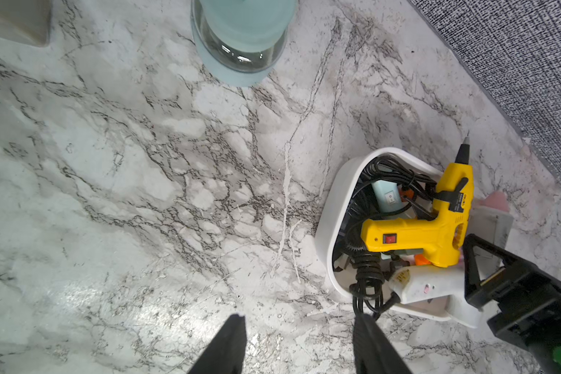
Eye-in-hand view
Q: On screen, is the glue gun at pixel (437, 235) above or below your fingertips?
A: above
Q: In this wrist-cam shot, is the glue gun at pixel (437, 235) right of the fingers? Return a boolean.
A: true
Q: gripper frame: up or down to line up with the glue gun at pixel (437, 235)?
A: down
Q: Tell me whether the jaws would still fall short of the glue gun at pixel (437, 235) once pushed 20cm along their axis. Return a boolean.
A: false
